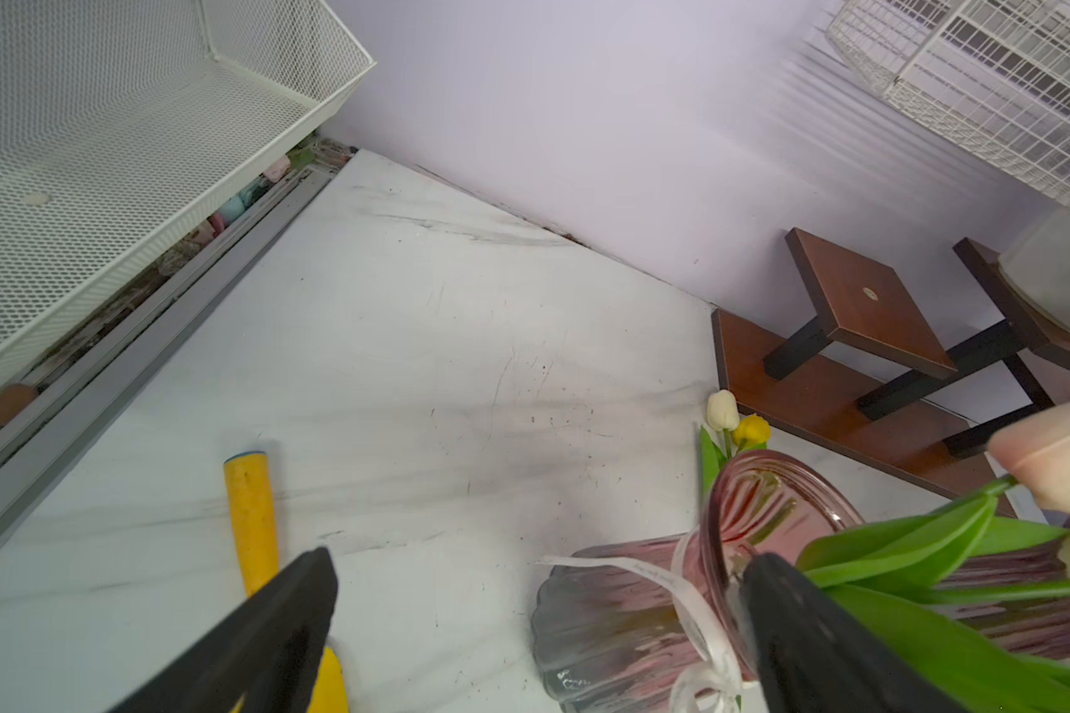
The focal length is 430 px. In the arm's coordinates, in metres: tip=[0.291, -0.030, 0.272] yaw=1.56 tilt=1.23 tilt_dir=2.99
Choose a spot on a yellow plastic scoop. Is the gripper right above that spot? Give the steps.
Yellow plastic scoop: pixel (249, 487)
Going straight down, the gripper lands at: (399, 686)
Error right in the image: about -0.120 m
Error up in the image: about 0.092 m
Image right, in the arm's axes = (cos(yaw), sin(yaw)) = (cos(1.56), sin(1.56)) = (0.011, 1.000)
Image up, in the arm's axes = (-sin(yaw), cos(yaw)) = (-1.000, 0.011)
Move = error right * image right + error up * image up = -0.120 * (0.011, 1.000) + 0.092 * (-1.000, 0.011) = (-0.093, -0.119) m
Target = tip + move = (0.291, -0.030) + (-0.093, -0.119) = (0.198, -0.149) m
Length of the move = sqrt((-0.093)^2 + (-0.119)^2) = 0.151 m
Lined up (within 0.02 m)? 0.151 >= 0.02, so no
